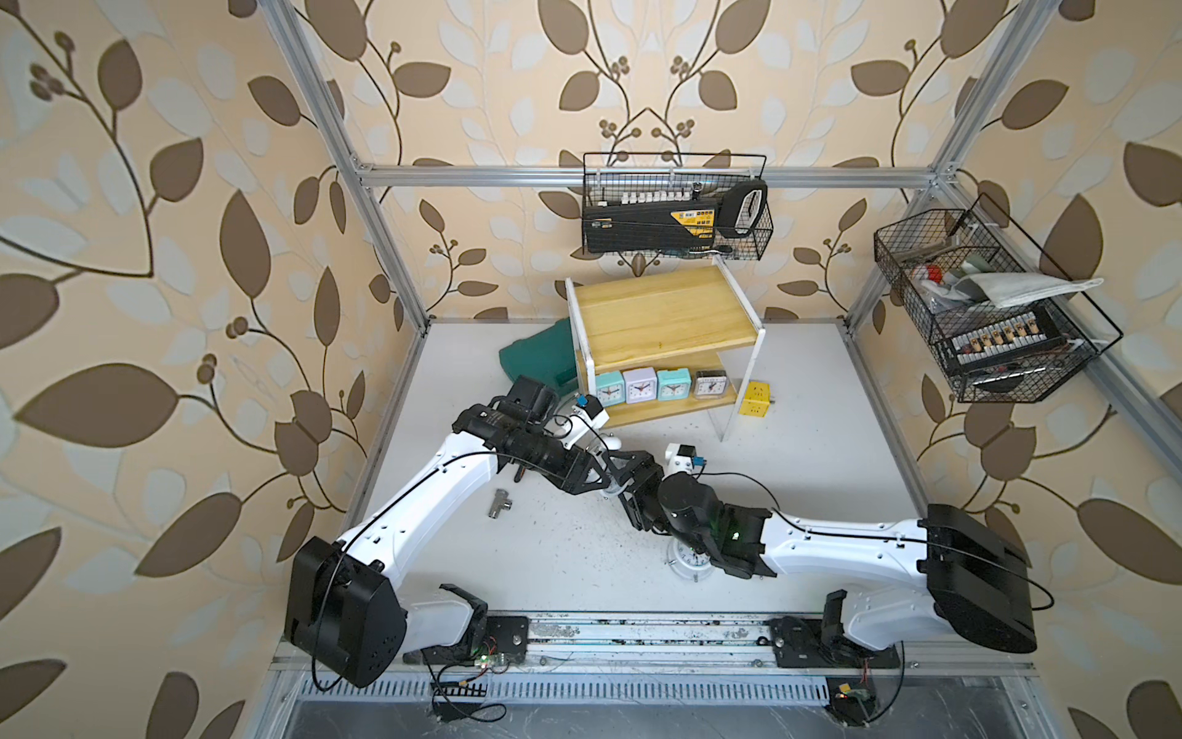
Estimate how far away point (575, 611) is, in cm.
79.4
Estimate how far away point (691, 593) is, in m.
0.80
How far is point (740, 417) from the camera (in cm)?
103.6
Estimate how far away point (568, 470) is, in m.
0.67
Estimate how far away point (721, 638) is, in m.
0.76
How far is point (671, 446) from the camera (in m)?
0.77
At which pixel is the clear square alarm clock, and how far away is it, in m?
(713, 383), 0.847 m
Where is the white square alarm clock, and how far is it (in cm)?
(639, 385), 84.4 cm
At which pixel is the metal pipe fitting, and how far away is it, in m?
(502, 500), 0.898 m
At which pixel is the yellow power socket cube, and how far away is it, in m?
(756, 400), 1.002 m
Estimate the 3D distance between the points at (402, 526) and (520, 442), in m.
0.18
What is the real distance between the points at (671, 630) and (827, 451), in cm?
50.5
